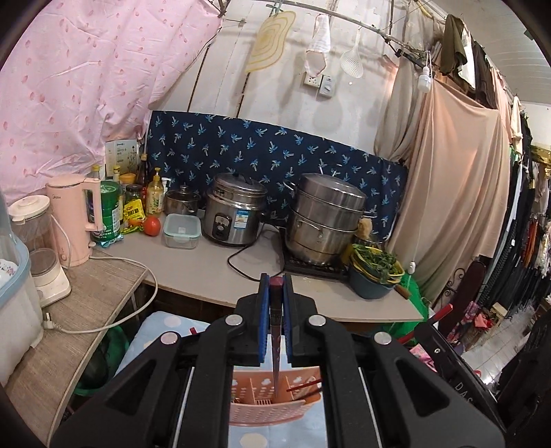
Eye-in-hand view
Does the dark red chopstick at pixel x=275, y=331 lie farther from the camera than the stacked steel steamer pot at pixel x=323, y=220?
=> No.
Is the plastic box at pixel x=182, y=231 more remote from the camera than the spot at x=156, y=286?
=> Yes.
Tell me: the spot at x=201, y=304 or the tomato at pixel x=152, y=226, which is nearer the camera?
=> The spot at x=201, y=304, I think.
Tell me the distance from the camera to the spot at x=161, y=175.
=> It's 40.7 inches away.
